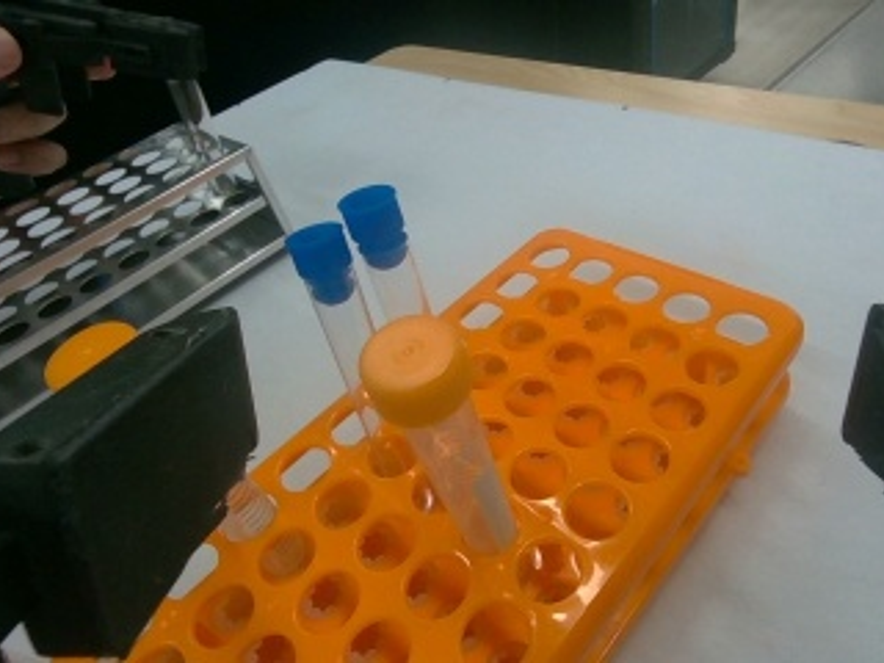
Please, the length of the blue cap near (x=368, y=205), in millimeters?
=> 23 millimeters
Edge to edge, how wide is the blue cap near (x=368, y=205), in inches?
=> 0.6 inches
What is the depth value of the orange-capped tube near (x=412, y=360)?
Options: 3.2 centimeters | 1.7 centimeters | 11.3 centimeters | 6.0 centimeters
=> 11.3 centimeters
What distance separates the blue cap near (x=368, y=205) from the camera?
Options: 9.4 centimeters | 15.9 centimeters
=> 15.9 centimeters
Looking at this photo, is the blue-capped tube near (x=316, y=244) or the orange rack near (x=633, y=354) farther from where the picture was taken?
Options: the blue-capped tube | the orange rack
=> the orange rack
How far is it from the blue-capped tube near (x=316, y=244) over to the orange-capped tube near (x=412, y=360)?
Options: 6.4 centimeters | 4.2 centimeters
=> 6.4 centimeters
